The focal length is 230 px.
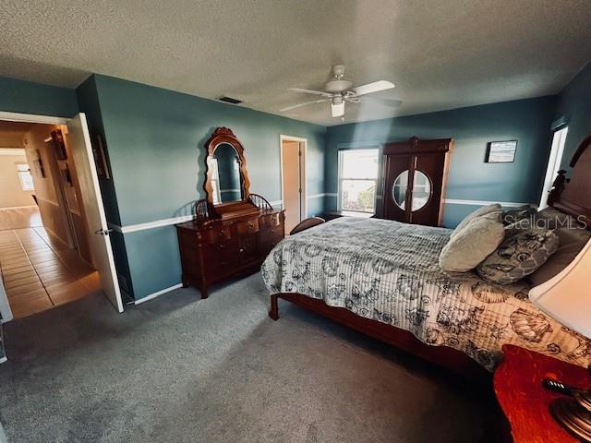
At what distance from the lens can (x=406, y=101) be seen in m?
3.25

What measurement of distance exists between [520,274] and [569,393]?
2.18 feet

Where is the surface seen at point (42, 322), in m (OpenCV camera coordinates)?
(-2.57, 1.02, 2.38)

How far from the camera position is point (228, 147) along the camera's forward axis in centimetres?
333

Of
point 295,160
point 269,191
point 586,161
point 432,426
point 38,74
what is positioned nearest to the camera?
point 432,426

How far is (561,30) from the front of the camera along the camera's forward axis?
1594 mm

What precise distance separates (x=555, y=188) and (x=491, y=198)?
1643mm

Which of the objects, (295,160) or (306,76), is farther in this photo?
(295,160)

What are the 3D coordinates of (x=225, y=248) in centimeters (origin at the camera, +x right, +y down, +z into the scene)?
(-88, 34, 296)

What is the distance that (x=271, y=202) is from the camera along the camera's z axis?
4.19 meters

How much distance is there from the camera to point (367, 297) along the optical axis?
1.79 meters

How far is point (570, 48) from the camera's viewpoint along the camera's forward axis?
1.83 metres

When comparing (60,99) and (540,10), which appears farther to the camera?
(60,99)

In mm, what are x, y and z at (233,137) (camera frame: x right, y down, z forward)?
(-878, -1177, 3311)

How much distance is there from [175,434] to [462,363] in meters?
1.78

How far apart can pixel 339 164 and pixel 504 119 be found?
2.75 m

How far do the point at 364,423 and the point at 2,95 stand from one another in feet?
13.0

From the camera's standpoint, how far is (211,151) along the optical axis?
10.2 ft

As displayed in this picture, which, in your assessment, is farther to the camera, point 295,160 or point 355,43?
point 295,160

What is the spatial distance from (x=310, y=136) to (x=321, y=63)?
284 centimetres

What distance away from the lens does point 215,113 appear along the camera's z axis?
3154 mm

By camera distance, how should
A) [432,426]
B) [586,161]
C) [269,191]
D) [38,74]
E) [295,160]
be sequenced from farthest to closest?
1. [295,160]
2. [269,191]
3. [38,74]
4. [586,161]
5. [432,426]

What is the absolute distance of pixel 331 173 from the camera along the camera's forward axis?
5.37 m
